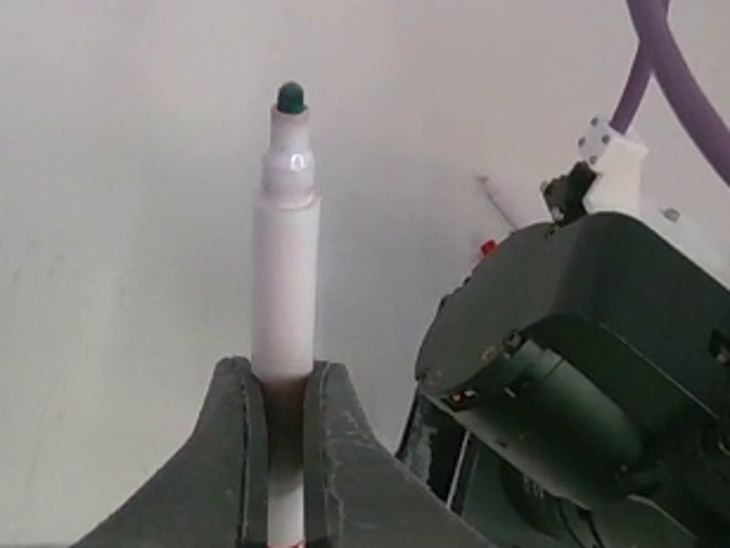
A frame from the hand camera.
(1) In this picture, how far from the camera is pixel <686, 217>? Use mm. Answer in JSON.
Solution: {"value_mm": 601}
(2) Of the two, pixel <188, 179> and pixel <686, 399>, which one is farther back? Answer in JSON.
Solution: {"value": "pixel <188, 179>"}
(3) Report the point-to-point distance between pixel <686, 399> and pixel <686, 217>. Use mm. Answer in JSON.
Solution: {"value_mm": 413}
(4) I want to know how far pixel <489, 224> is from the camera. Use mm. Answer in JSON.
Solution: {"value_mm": 536}
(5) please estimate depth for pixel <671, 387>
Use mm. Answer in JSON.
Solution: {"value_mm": 213}
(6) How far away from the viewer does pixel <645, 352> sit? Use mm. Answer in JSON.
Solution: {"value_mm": 211}
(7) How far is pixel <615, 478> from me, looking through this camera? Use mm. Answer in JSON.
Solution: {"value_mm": 232}
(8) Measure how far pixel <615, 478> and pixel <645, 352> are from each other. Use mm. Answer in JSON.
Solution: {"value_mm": 39}
